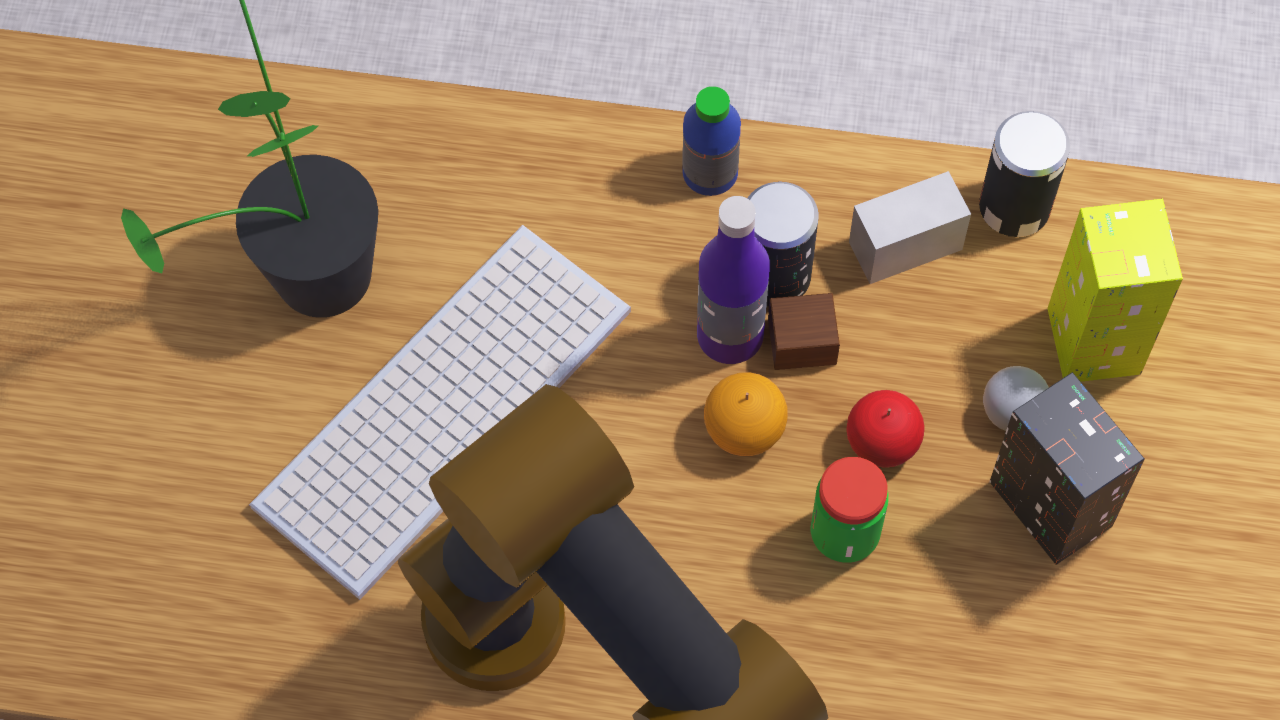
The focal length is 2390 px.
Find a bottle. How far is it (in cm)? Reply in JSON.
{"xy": [711, 143], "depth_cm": 212.6}
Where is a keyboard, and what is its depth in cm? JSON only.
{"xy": [436, 408], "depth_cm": 210.7}
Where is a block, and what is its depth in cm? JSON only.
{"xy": [909, 227], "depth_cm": 211.5}
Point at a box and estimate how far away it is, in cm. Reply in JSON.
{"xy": [1065, 468], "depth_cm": 192.4}
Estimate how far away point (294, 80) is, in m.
2.27
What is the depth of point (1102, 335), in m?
2.04
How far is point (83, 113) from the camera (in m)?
2.25
